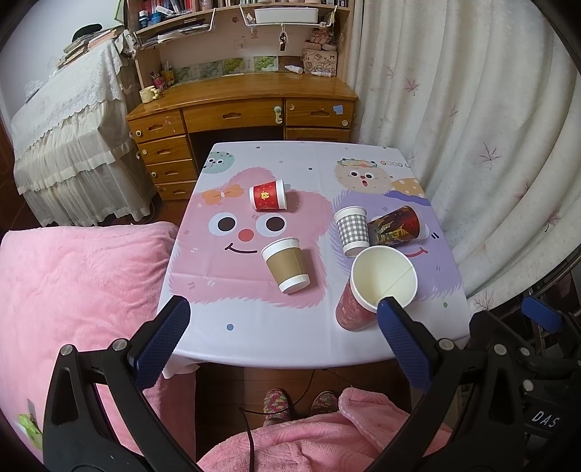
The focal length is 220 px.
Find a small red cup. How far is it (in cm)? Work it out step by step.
Pixel: (268, 195)
Edges: (249, 198), (286, 194)
Size in the image = sqrt((286 - 249)^2 + (198 - 194)^2) = 37 px
Actual size: about 8.5 cm
Depth = focal length * actual size / size in the image = 220 * 8.5 / 37 = 50.5 cm
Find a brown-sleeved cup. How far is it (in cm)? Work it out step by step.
Pixel: (285, 265)
Edges: (270, 271), (303, 260)
Size in the image = sqrt((303 - 270)^2 + (271 - 260)^2) = 35 px
Actual size: about 6.5 cm
Depth = focal length * actual size / size in the image = 220 * 6.5 / 35 = 40.9 cm
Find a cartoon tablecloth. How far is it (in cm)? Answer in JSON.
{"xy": [254, 327], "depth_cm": 37.7}
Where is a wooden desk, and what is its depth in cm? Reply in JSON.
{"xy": [247, 98], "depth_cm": 92.8}
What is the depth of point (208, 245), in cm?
48.5
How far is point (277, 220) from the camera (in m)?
0.528
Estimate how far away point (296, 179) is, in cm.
61.9
